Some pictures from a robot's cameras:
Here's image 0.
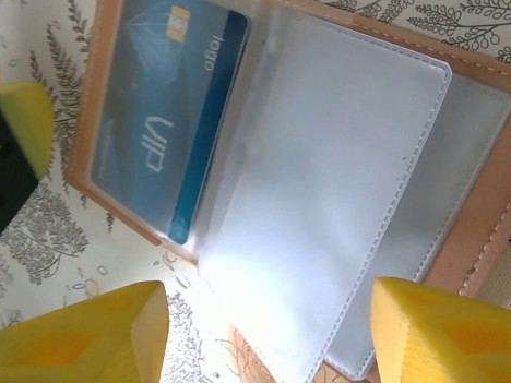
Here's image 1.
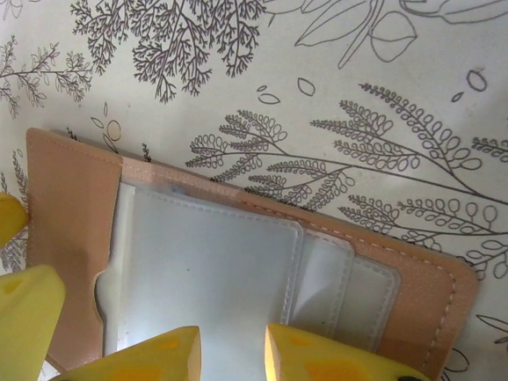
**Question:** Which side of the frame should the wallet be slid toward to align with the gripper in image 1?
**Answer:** right

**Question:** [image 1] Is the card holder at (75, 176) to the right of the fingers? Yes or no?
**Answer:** no

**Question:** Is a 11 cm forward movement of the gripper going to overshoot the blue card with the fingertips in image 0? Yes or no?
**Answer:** yes

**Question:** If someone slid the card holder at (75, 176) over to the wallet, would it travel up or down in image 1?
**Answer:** down

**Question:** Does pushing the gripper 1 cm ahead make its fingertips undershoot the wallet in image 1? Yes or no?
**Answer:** yes

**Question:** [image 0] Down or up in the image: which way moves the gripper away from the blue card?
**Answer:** down

